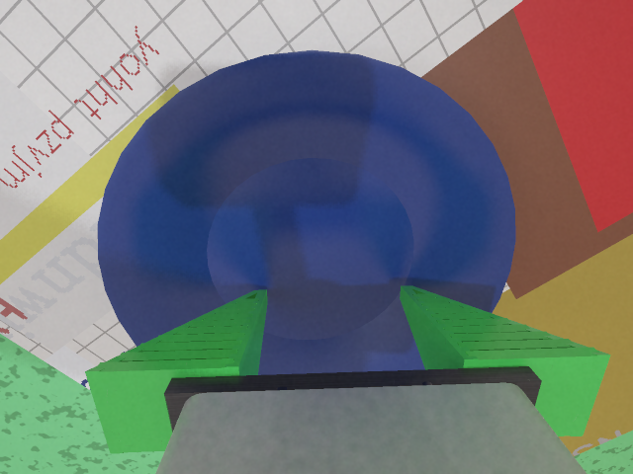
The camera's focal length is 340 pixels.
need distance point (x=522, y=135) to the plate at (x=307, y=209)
Approximately 86 millimetres
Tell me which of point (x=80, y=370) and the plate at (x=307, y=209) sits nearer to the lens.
The plate at (x=307, y=209)
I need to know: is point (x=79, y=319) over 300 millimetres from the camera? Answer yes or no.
No
